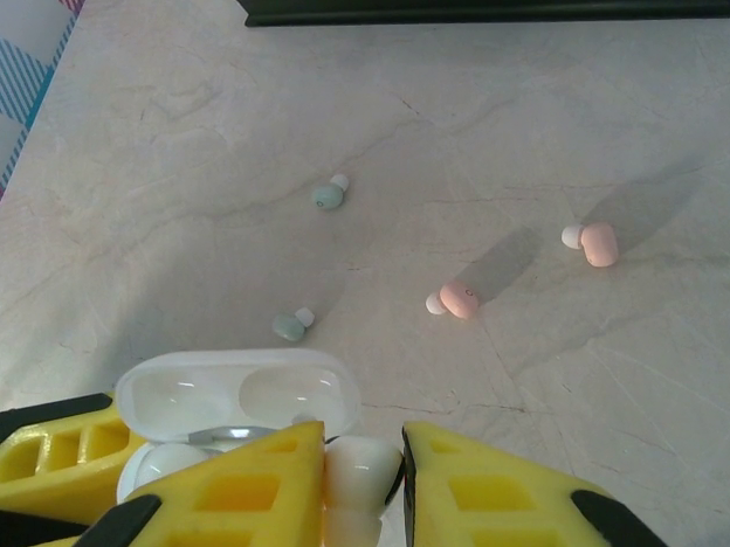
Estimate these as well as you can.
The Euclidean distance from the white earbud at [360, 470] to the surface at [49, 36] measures 763 mm.
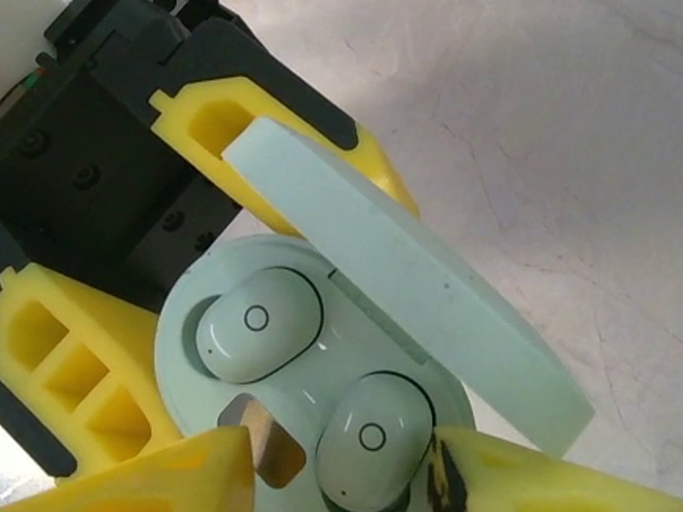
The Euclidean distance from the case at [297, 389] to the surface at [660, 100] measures 329 mm.
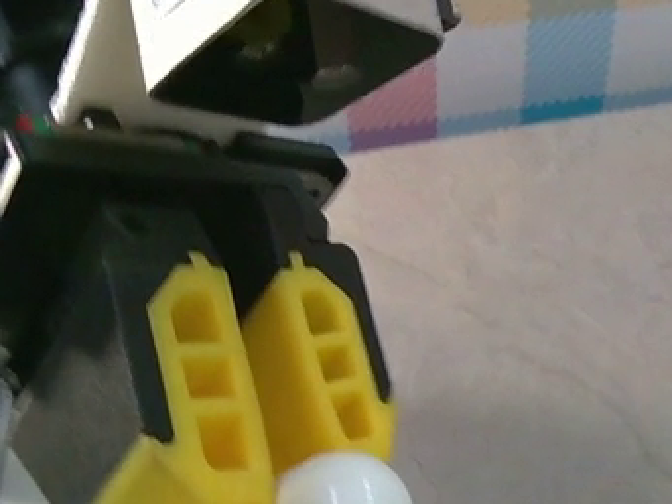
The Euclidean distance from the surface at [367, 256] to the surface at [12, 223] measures 429 mm.
